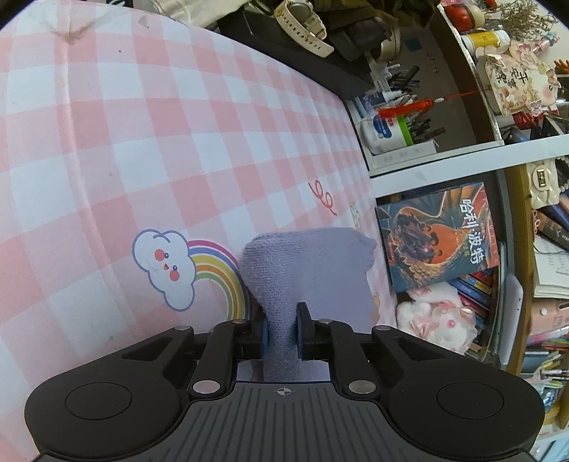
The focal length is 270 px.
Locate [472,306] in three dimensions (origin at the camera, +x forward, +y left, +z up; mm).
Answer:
(519, -454, -149)

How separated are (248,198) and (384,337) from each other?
0.389 ft

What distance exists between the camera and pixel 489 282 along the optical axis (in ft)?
1.613

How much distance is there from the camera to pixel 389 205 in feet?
1.486

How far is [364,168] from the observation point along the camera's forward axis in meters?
0.455

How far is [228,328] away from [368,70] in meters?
0.532

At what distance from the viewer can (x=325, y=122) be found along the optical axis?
0.330 m

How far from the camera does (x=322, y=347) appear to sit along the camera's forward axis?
0.309 feet

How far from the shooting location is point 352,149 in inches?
16.42

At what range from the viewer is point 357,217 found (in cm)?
36.3

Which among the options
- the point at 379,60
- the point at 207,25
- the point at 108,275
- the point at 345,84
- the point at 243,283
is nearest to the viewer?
the point at 108,275

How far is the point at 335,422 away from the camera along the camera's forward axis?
0.048 metres

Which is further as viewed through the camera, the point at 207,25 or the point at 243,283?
the point at 207,25

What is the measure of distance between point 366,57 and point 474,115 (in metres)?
0.312

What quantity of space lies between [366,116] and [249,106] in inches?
16.45

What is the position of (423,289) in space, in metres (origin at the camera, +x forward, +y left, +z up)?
(0.466, -0.269, -0.087)
